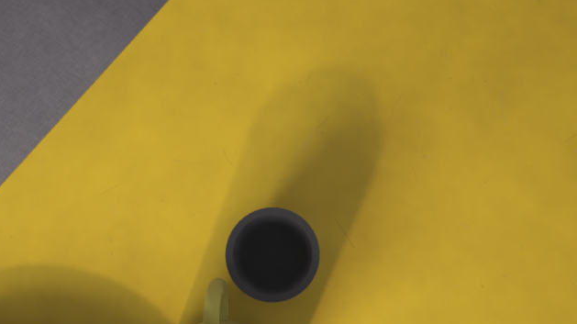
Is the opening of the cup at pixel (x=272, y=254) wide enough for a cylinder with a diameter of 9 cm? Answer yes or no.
No

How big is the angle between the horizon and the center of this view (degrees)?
76

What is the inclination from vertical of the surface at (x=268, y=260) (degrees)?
90

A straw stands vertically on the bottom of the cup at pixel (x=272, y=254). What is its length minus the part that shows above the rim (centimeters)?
5

